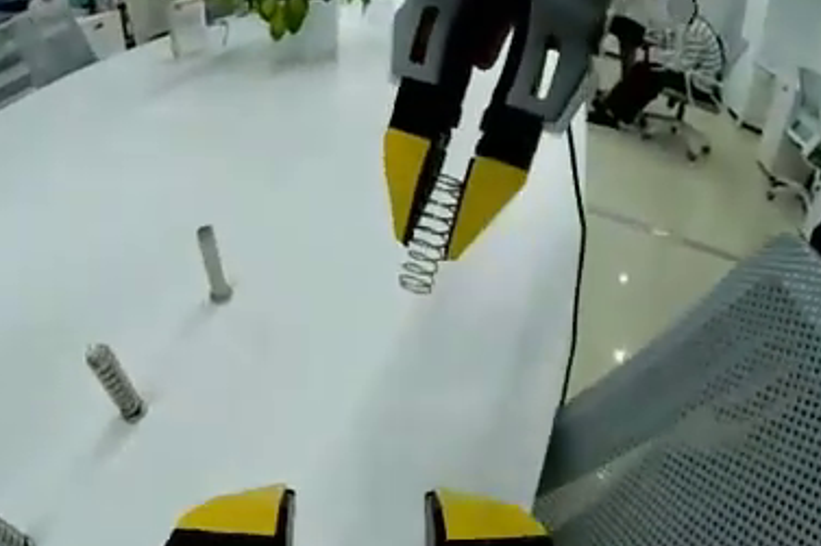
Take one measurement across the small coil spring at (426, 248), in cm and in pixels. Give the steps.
True span ≈ 5.3 cm
Endpoints: (412, 293), (451, 177)
Apparent span = √((451 − 412)² + (293 − 177)²) = 122 px
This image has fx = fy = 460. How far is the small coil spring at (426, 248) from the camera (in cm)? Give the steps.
Distance = focal length × true span ÷ apparent span = 460 × 5.3 ÷ 122 = 20.0 cm
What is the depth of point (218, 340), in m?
0.290
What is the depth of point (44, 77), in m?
1.871
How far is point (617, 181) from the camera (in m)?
2.188
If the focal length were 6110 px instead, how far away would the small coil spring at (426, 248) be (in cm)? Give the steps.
Distance = focal length × true span ÷ apparent span = 6110 × 5.3 ÷ 122 = 265.4 cm
